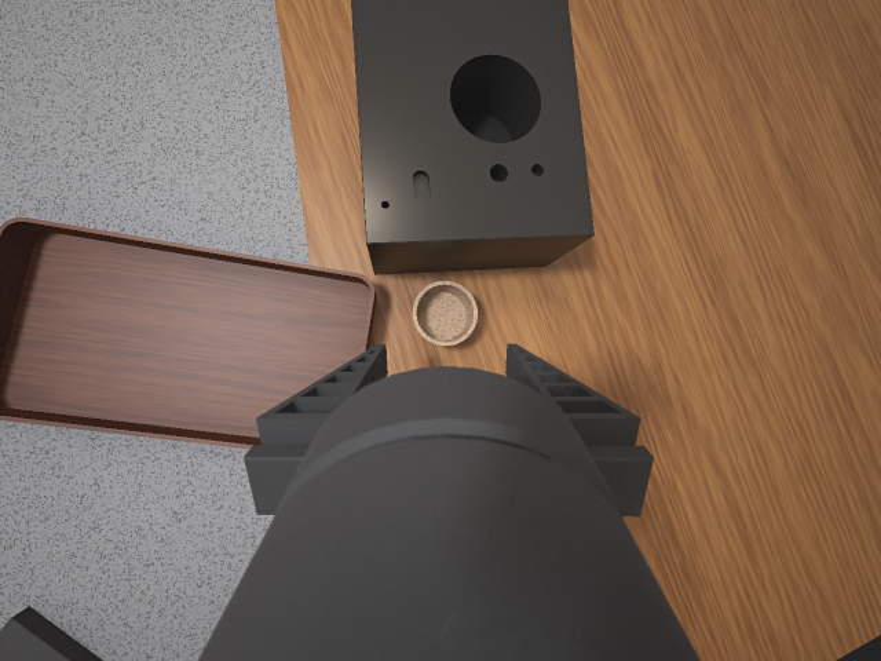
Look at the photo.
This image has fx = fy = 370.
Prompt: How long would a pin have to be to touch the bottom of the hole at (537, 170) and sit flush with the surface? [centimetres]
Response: 0.6

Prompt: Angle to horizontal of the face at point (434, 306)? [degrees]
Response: 0

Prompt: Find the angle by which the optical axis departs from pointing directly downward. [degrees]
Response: 8

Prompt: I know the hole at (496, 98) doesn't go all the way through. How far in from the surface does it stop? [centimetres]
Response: 4.4

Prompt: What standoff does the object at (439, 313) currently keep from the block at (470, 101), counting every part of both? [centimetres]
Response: 1.1

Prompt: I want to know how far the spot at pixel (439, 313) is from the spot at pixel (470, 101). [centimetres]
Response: 12.9

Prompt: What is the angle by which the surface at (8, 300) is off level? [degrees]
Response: 90

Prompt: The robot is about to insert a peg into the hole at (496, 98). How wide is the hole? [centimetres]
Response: 4.8

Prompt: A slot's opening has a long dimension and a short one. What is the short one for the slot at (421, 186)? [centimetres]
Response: 0.8

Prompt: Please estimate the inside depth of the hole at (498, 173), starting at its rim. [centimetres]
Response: 1.2

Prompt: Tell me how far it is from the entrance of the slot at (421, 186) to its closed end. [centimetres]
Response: 0.4

